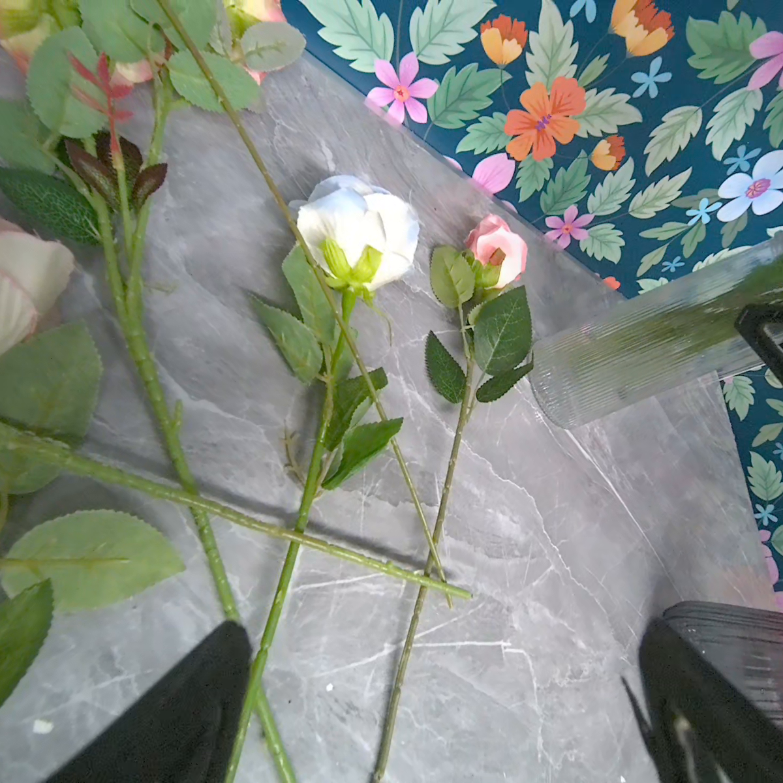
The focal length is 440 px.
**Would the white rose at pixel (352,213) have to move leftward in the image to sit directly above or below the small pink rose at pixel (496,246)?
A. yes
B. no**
B. no

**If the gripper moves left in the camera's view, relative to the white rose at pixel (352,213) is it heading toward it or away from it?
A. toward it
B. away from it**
A. toward it

